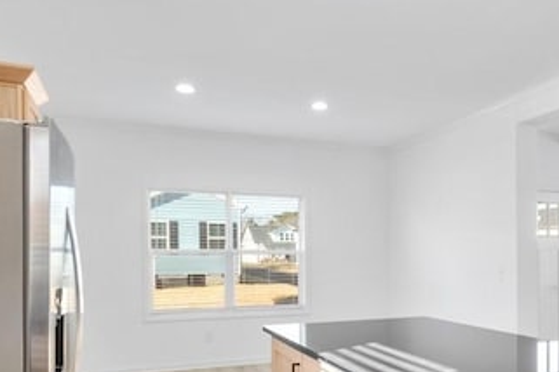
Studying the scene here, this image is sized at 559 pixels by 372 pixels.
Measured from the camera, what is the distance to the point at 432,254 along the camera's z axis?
5817 mm

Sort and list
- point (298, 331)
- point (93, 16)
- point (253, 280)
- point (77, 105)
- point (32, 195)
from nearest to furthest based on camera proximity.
point (32, 195)
point (298, 331)
point (93, 16)
point (77, 105)
point (253, 280)

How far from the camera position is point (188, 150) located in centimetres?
619

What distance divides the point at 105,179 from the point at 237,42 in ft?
9.62

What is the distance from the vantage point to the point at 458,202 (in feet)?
17.7

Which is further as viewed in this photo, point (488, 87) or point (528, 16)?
point (488, 87)

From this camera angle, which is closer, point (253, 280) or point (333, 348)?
point (333, 348)

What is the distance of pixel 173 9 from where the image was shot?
3.16 meters

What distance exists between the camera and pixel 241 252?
20.7 feet

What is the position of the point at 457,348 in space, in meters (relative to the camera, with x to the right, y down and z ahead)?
(0.75, 0.69, 2.04)

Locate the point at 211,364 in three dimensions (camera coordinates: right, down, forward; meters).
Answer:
(-0.77, 2.08, 5.96)

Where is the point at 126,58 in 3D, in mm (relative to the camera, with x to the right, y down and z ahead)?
(-1054, -886, 3978)

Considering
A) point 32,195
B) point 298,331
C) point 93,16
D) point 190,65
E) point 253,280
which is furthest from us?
point 253,280

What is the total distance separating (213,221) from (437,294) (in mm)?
2774

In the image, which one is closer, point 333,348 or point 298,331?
point 333,348

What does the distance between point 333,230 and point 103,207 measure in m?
2.69

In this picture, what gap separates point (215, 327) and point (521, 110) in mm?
4061

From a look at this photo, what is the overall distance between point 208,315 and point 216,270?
538mm

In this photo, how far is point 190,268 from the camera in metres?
6.13

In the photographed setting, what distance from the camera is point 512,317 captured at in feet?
14.3

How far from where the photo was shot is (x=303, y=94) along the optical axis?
4686 mm

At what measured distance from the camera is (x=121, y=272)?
582 cm

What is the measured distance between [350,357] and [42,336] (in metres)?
1.10
